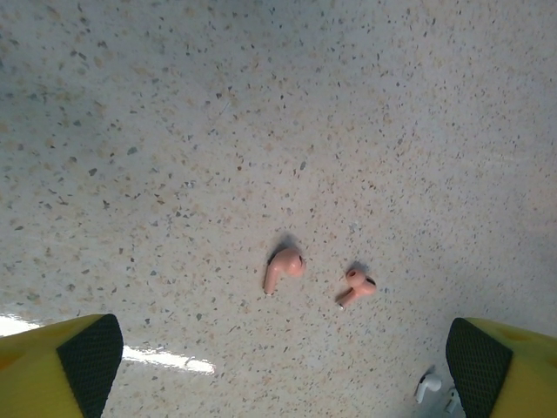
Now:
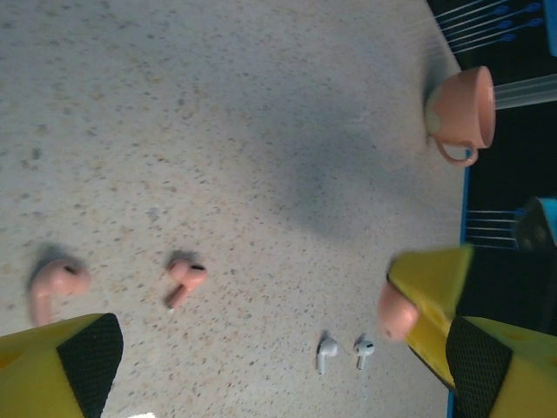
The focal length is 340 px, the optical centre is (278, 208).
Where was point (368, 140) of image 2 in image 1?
[532, 202]
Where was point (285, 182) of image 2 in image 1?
[449, 225]
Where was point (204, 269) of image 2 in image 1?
[374, 284]
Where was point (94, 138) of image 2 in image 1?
[337, 160]
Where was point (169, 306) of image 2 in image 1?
[338, 303]
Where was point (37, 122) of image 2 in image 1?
[310, 142]
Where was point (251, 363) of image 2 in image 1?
[371, 370]
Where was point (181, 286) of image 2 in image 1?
[351, 290]
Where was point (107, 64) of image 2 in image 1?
[363, 104]
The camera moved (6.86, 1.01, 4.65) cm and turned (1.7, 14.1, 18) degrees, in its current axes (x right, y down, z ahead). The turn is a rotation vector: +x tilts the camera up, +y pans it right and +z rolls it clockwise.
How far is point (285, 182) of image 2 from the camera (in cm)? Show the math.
In image 1: (449, 225)
Lens distortion: small
Corrected for the turn = (449, 225) rotated by (-1.7, -14.1, -18) degrees = (354, 196)
Parallax in x = 354 - 285 = 69 px
Pixels from centre = 354 - 278 = 76 px
Depth = (focal length * move right - pixels from centre * move ahead) / parallax = (340 * 6.86 - 76 * 4.65) / 69 = (2332.4 - 353.4) / 69 = 1979 / 69 = 28.7 cm
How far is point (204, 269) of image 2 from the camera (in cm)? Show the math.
In image 1: (374, 284)
Lens distortion: small
Corrected for the turn = (374, 284) rotated by (-1.7, -14.1, -18) degrees = (309, 271)
Parallax in x = 309 - 204 = 105 px
Pixels from centre = 309 - 278 = 31 px
Depth = (focal length * move right - pixels from centre * move ahead) / parallax = (340 * 6.86 - 31 * 4.65) / 105 = (2332.4 - 144.15) / 105 = 2188.25 / 105 = 20.8 cm
